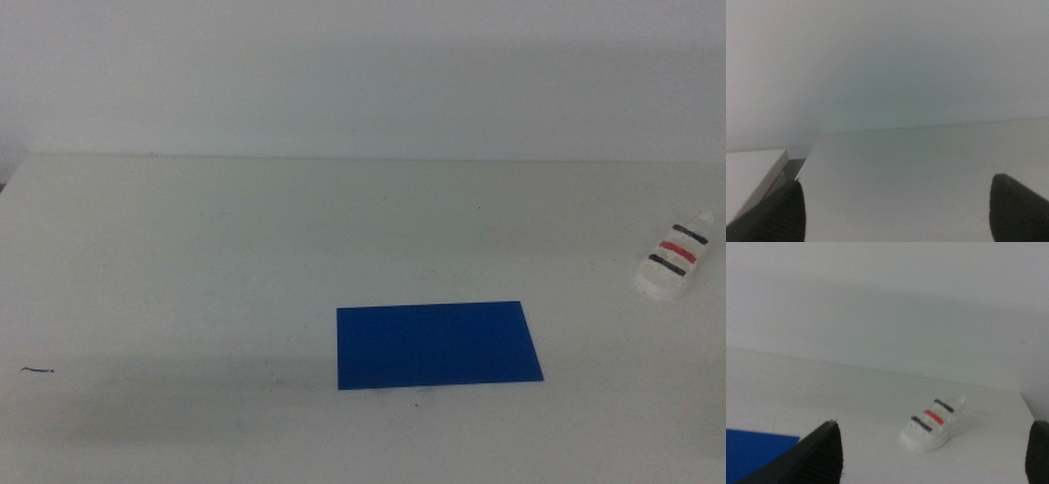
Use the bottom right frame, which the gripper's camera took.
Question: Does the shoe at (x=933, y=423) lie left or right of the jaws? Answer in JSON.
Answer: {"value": "right"}

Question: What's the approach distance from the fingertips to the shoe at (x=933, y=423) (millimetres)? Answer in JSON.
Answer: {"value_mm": 281}

